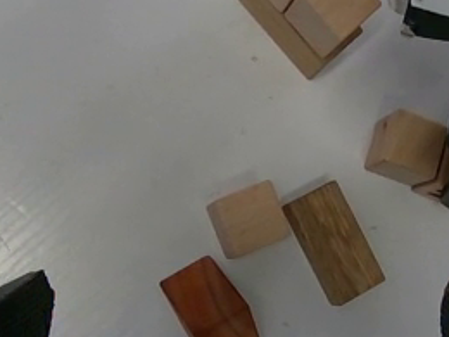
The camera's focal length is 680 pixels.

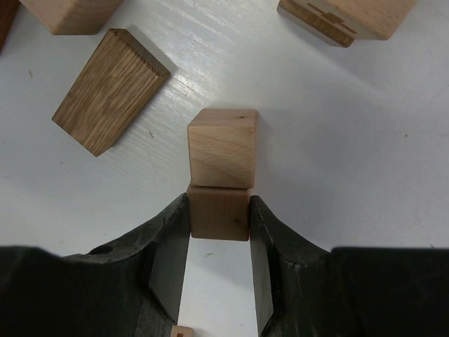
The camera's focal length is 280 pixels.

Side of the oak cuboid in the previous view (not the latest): right.
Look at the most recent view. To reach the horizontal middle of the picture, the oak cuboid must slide right.
